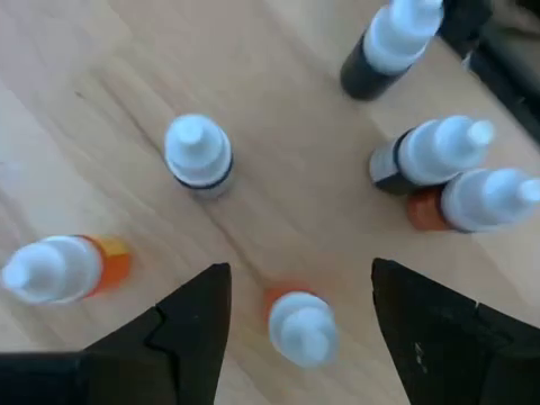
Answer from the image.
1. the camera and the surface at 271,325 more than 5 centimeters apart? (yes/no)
yes
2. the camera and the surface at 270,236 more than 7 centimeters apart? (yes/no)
yes
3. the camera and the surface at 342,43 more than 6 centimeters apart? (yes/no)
yes
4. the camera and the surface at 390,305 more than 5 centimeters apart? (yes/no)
yes
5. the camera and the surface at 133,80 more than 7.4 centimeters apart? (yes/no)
yes
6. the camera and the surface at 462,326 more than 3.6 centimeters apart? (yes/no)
yes
